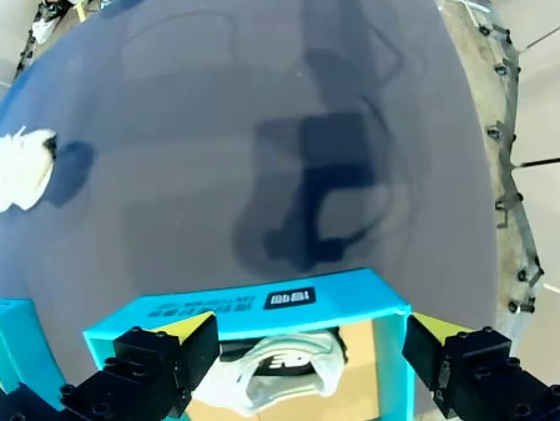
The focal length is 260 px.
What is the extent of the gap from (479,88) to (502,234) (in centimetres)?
81.6

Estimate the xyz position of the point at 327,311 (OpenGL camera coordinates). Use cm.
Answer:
(4.2, -9.4, -22.9)

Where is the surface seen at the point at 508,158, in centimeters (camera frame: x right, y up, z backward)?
(121.0, 29.9, -100.3)

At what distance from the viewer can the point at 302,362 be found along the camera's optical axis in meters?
0.30

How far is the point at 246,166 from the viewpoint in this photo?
0.35 meters

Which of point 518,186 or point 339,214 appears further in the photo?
point 518,186

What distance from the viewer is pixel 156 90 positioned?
1.196ft

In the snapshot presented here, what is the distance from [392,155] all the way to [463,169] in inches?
4.84

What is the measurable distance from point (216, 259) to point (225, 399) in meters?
0.19

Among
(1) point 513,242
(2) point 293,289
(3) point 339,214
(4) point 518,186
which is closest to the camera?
(2) point 293,289

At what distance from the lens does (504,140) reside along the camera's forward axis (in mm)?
1004

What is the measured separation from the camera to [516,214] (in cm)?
100.3

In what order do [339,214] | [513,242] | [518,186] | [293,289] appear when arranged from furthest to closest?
[513,242] > [518,186] > [339,214] > [293,289]

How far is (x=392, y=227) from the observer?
0.34m

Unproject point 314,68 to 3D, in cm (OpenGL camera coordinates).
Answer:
(4.5, 20.8, -34.4)

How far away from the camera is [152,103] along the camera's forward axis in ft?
1.20

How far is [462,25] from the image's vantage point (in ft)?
3.33

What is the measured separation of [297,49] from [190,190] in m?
0.26

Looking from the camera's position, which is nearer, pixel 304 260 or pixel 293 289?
pixel 293 289

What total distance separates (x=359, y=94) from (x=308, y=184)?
0.496 feet

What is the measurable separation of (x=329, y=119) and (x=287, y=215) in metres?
0.14

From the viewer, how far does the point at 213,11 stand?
35.5 cm
